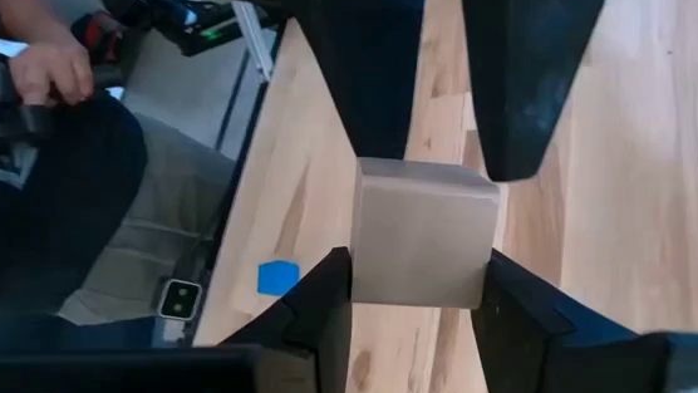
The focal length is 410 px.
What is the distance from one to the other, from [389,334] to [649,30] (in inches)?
12.43

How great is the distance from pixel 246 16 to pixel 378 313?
452 millimetres

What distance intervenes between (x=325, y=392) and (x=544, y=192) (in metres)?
0.281

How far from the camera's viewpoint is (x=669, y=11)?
0.291 meters

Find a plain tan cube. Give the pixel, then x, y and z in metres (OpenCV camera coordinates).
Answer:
(423, 222), at (0.016, 0.006, 0.088)

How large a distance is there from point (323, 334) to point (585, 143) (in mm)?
301

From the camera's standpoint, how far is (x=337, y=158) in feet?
1.492

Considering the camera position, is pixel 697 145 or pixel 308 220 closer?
pixel 697 145

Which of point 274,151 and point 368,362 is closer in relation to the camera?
point 368,362

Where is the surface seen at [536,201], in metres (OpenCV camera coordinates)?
(0.145, 0.004, 0.306)

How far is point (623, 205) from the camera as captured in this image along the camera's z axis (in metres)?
0.269

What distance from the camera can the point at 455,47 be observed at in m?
0.406

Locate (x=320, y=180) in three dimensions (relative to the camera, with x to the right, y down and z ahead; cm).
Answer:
(-3.1, -1.8, 45.9)

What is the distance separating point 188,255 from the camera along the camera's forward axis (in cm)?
51.9

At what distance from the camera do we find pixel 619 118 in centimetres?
28.9

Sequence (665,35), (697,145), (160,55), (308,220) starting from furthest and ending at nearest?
(160,55)
(308,220)
(665,35)
(697,145)

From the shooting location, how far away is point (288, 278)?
42.2cm

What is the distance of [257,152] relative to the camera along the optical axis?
55.2cm
